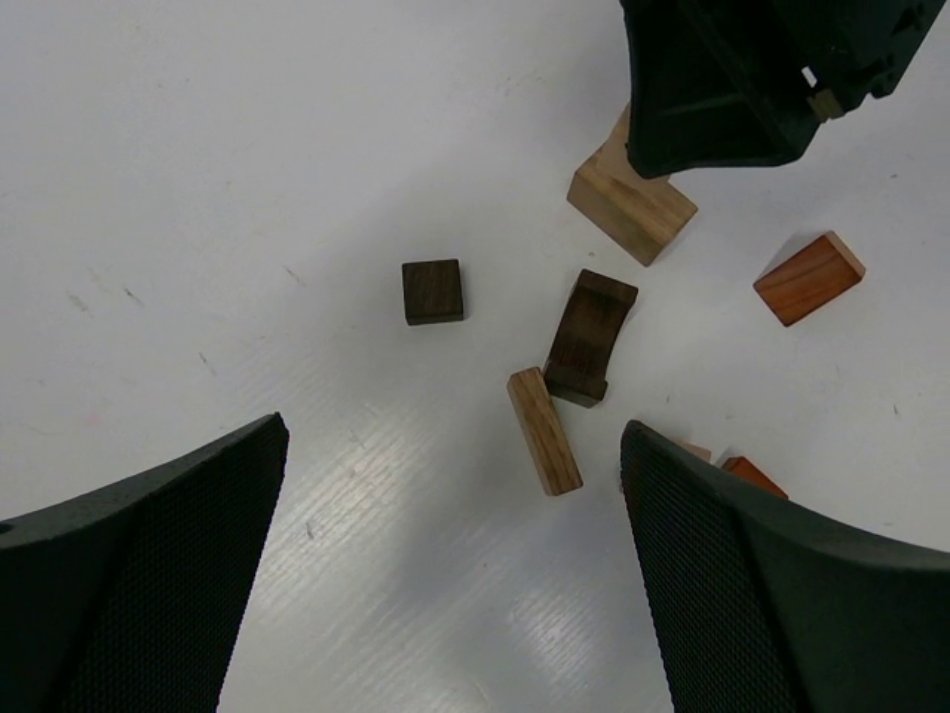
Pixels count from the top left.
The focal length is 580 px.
If I poke the right side of the dark square block @ column 432, row 290, as seen in the image, does it move closer to the dark arch? no
Suppose the image is rotated so its left edge becomes the top edge. Would the dark square block @ column 432, row 290 be above or below the dark arch? above
For the reddish-brown block @ column 809, row 280 to come late in a sideways sweep across the picture, which side should the sweep start on, left or right? left
